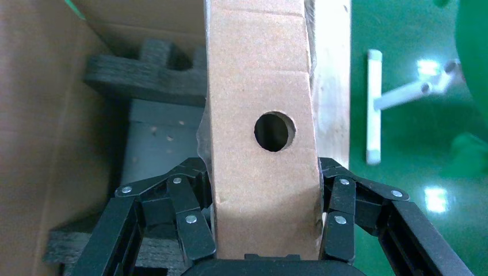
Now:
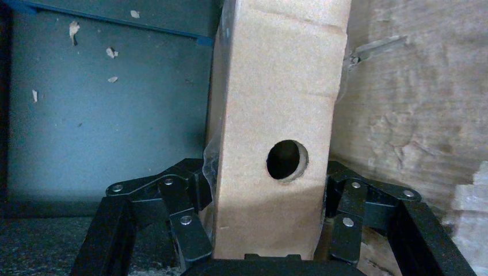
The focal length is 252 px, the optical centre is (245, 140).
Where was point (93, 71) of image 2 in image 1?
[160, 148]
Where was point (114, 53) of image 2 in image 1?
[170, 139]
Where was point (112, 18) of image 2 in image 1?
[171, 124]
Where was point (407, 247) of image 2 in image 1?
on the gripper
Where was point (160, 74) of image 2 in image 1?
[191, 149]
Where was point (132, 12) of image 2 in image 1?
[180, 121]
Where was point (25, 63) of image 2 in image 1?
[132, 144]
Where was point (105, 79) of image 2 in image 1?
[165, 151]
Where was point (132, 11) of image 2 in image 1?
[180, 120]
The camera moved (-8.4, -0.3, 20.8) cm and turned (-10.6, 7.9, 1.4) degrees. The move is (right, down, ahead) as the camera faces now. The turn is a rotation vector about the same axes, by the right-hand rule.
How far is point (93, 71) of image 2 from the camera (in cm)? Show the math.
Same point in image 1: (160, 148)
Lens distortion: small
Corrected for the turn = (160, 148) rotated by (10.6, -7.9, -1.4) degrees = (118, 103)
Shift in y = 103 - 71 = 32 px
Pixels from centre = 103 - 140 = -37 px
Depth = (focal length * move down - pixels from centre * move ahead) / shift = (252 * (-0.3) - (-37) * 20.8) / 32 = (-75.6 - (-769.6)) / 32 = 694 / 32 = 21.7 cm
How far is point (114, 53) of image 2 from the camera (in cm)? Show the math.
Same point in image 1: (170, 139)
Lens distortion: small
Corrected for the turn = (170, 139) rotated by (10.6, -7.9, -1.4) degrees = (128, 93)
Shift in y = 93 - 53 = 40 px
Pixels from centre = 93 - 140 = -47 px
Depth = (focal length * move down - pixels from centre * move ahead) / shift = (252 * (-0.3) - (-47) * 20.8) / 40 = (-75.6 - (-977.6)) / 40 = 902 / 40 = 22.6 cm
